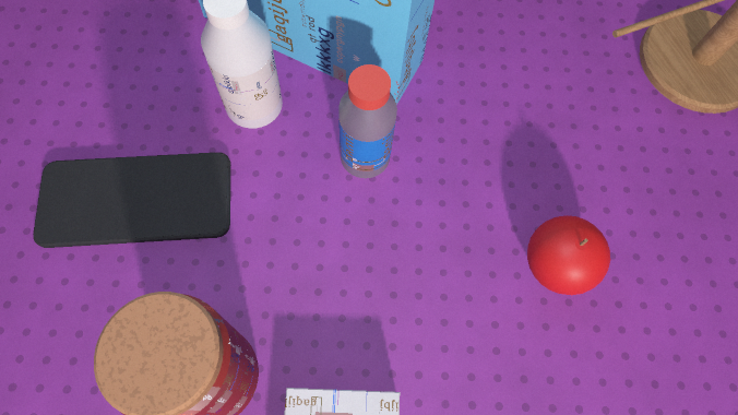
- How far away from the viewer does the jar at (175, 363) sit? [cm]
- 32.1 cm
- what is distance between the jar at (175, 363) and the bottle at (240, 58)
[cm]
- 22.5 cm
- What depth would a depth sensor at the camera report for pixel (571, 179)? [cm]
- 52.3 cm
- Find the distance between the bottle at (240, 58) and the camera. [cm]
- 43.6 cm
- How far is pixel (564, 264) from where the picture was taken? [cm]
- 44.1 cm
